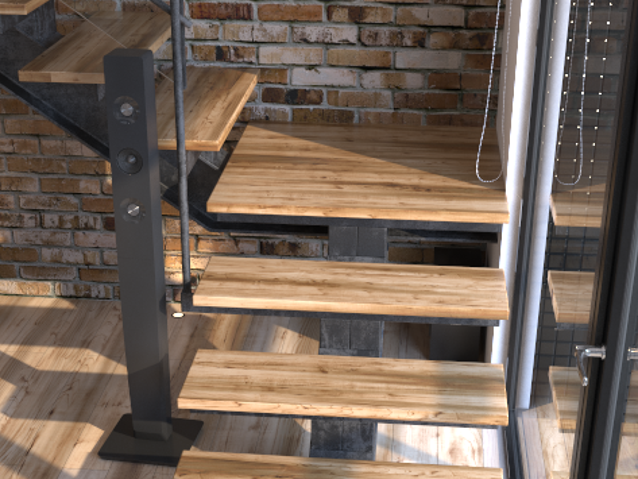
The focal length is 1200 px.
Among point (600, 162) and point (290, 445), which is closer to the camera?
point (600, 162)

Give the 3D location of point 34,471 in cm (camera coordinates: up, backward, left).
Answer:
(-69, -351, 85)

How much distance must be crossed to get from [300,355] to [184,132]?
0.71 metres

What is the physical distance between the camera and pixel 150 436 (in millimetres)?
3639

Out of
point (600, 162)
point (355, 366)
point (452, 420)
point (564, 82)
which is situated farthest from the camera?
point (355, 366)

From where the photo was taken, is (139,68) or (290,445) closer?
(139,68)

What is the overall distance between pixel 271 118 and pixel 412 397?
1.51 metres

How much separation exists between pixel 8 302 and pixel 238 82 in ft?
4.37

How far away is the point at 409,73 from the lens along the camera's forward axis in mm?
4262

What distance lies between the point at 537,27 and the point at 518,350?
3.12 ft

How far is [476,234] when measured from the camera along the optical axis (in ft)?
12.9

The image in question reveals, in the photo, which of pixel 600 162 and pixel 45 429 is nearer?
pixel 600 162

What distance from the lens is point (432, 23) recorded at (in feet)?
13.8

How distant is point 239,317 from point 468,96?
3.87ft

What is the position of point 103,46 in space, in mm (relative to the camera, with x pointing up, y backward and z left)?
(587, -3747, 663)

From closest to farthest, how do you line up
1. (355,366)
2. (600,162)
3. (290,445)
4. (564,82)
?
(600,162) → (564,82) → (355,366) → (290,445)

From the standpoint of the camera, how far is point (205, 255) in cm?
458

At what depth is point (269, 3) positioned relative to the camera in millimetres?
4221

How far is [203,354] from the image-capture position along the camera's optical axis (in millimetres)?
3431

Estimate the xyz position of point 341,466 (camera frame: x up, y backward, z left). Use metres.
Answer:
(-0.62, -3.21, -0.06)

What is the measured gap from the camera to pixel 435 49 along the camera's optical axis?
4225mm

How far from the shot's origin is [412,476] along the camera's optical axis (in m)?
3.17

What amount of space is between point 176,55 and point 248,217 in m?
0.58
